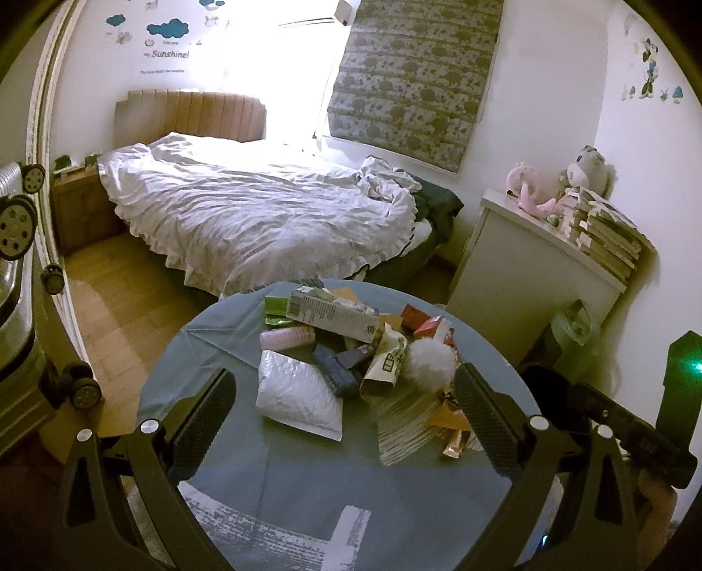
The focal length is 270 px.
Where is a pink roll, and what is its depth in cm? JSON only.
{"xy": [288, 339], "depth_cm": 33.6}
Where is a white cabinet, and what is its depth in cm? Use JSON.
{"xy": [539, 268], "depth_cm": 67.8}
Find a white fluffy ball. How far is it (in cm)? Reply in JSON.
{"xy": [428, 364], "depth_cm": 28.4}
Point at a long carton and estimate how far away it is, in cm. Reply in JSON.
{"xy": [333, 314], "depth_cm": 34.2}
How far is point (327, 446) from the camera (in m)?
0.248
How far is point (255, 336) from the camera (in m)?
0.345
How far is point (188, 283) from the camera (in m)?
0.818
